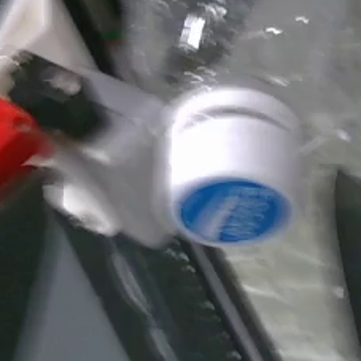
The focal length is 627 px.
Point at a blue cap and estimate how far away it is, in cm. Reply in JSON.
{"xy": [232, 186], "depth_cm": 12.5}
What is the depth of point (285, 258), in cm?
43.1
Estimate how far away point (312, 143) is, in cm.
40.7
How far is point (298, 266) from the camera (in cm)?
42.6
